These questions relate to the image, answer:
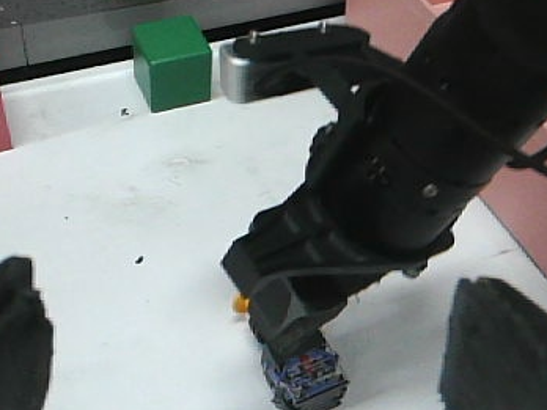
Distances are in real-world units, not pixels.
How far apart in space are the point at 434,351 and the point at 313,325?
0.11 metres

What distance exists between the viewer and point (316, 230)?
32.5 centimetres

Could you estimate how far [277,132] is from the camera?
573mm

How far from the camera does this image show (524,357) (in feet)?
0.30

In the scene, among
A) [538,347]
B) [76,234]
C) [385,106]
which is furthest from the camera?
[76,234]

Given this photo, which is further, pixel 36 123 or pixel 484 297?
pixel 36 123

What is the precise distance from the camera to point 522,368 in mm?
93

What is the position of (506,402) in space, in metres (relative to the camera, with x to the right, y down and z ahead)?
(0.028, 0.024, 0.097)

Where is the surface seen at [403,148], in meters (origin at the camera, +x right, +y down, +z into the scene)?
(0.050, -0.022, 0.296)

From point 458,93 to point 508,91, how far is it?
0.057 feet

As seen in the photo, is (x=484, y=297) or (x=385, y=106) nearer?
(x=484, y=297)

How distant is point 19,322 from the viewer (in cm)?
9.9

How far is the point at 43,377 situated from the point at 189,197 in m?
0.42

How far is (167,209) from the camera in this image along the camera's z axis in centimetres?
51.5

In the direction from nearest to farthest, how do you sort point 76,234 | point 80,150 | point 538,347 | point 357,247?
point 538,347 < point 357,247 < point 76,234 < point 80,150

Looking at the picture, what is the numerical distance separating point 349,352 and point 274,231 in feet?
0.51

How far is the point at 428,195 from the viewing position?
0.30 m

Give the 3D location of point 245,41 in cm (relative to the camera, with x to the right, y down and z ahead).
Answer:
(-1.2, -6.9, 32.0)

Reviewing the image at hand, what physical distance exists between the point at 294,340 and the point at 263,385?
0.133ft

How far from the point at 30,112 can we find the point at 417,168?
36.0cm

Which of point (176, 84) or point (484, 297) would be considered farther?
point (176, 84)

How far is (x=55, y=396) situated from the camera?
423mm

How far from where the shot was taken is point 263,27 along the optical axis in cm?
65.4
